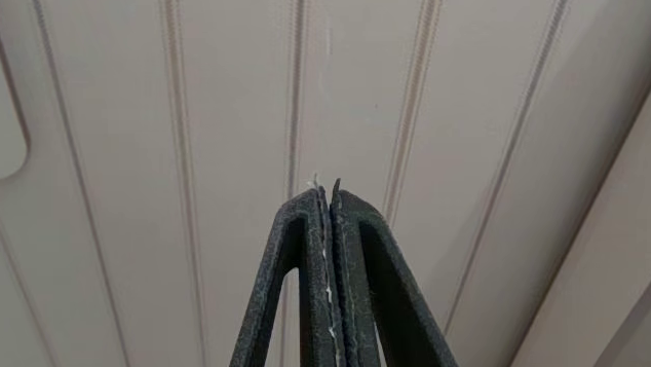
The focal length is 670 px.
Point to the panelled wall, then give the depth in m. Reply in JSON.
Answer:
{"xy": [226, 63], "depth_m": 0.659}

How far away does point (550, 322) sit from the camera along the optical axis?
0.88 meters

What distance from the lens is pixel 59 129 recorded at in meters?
0.69

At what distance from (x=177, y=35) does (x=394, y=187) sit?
0.30 m

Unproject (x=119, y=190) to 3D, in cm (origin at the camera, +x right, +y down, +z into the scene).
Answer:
(-23.7, 0.9, 75.7)

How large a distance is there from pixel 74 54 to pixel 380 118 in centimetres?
31.2

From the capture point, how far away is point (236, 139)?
2.369 ft

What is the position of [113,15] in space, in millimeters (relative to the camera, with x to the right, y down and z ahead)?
(-195, -153, 615)

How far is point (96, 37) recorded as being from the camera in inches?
24.72

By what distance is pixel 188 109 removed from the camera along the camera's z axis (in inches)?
27.19

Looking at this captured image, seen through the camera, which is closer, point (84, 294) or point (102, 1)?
point (102, 1)

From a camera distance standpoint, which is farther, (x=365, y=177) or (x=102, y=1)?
(x=365, y=177)

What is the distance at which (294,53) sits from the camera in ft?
2.16

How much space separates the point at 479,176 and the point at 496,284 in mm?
201

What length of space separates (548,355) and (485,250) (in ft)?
0.53

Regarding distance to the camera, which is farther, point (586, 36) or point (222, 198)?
point (222, 198)

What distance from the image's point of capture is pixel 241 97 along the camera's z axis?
68.6cm

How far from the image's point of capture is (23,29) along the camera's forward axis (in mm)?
617
